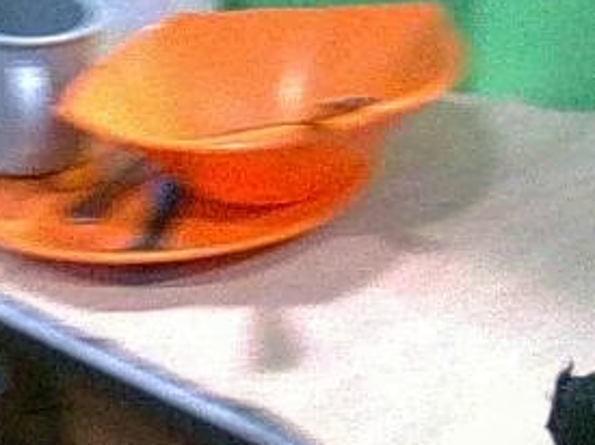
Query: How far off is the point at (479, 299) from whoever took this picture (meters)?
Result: The z-distance from the camera to the point at (479, 299) is 0.352 metres.
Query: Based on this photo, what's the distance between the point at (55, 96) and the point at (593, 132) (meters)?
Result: The direct distance between the point at (55, 96) and the point at (593, 132) works out to 0.286 metres.
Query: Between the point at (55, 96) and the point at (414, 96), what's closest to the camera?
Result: When the point at (55, 96) and the point at (414, 96) are compared by distance to the camera, the closer is the point at (414, 96).
